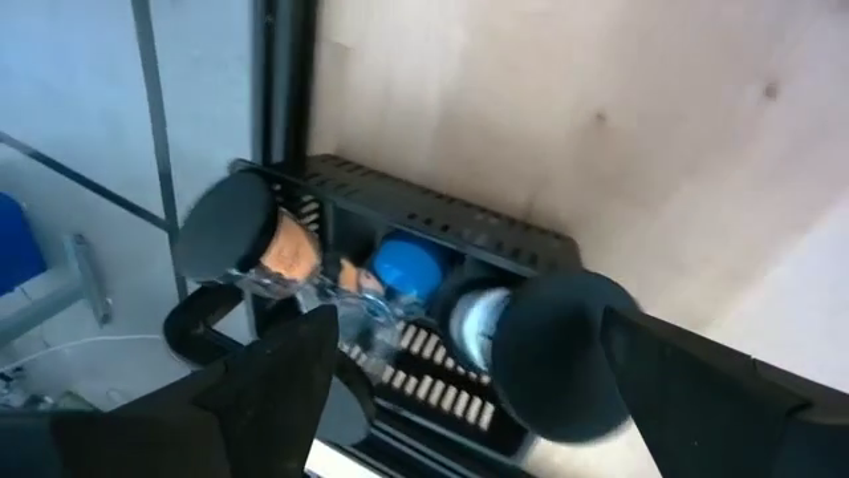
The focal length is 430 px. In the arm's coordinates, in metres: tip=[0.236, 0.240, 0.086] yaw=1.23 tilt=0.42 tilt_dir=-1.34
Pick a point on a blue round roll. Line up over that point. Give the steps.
Blue round roll: at (405, 266)
Where the gripper would land: (528, 179)
Error right in the image ≈ -0.040 m
Error up in the image ≈ -0.027 m
Image right, in the arm's axes = (cos(yaw), sin(yaw)) = (cos(1.23), sin(1.23)) = (0.334, 0.942)
Image up, in the arm's axes = (-sin(yaw), cos(yaw)) = (-0.942, 0.334)
Move = error right * image right + error up * image up = -0.040 * (0.334, 0.942) + (-0.027) * (-0.942, 0.334) = (0.012, -0.047) m
Target = tip + move = (0.236, 0.240) + (0.012, -0.047) = (0.248, 0.193) m
Distance to move = sqrt(0.012^2 + (-0.047)^2) = 0.049 m
Lined up already (within 0.02 m)? 0.049 >= 0.02, so no
